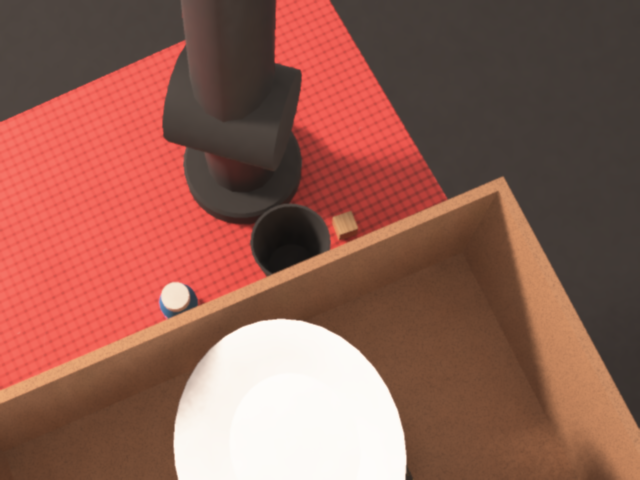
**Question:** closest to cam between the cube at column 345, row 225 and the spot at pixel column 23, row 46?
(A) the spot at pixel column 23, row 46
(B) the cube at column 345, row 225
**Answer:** B

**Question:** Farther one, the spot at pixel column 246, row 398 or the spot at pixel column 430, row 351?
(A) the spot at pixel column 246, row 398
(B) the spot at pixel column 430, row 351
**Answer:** B

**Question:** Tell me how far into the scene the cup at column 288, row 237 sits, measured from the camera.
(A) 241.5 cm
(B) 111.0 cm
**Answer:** B

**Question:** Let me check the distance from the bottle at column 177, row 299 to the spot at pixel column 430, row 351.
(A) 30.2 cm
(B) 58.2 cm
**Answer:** A

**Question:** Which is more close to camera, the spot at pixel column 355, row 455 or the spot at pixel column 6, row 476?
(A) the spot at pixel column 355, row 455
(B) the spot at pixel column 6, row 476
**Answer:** A

